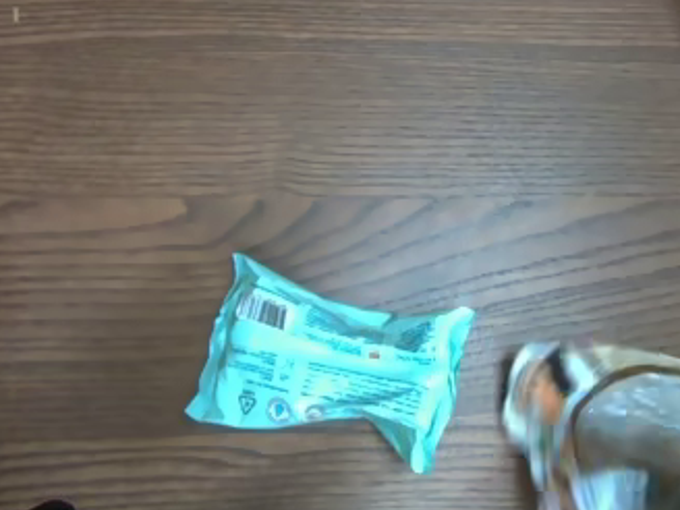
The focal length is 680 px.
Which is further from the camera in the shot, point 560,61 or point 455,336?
point 560,61

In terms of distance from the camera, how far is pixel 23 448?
34.7cm

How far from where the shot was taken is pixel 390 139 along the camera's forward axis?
37.5 cm

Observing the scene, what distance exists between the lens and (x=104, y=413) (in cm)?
35.0

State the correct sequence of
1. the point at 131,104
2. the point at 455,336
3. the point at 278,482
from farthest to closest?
the point at 131,104 → the point at 278,482 → the point at 455,336

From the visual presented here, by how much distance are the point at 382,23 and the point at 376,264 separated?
13.5 cm

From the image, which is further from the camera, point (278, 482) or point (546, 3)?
point (546, 3)

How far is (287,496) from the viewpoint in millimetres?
346

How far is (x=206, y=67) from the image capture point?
1.241 feet

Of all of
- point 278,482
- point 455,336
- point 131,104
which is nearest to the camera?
point 455,336

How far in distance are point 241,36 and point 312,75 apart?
0.043 meters

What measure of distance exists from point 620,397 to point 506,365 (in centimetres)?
6.5

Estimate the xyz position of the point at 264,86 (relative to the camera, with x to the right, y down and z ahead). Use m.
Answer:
(-0.039, -0.090, 0.378)

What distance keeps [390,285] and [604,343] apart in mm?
125

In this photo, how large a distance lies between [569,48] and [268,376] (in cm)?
25.1

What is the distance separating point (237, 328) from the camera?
328 mm

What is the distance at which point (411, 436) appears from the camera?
1.028ft

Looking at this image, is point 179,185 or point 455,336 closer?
point 455,336

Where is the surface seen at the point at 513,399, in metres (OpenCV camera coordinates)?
(0.095, 0.079, 0.355)

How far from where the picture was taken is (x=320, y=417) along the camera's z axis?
32.5 cm

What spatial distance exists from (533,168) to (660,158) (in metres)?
0.078

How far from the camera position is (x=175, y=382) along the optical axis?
13.92 inches

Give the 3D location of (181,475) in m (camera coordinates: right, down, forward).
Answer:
(-0.079, 0.112, 0.346)
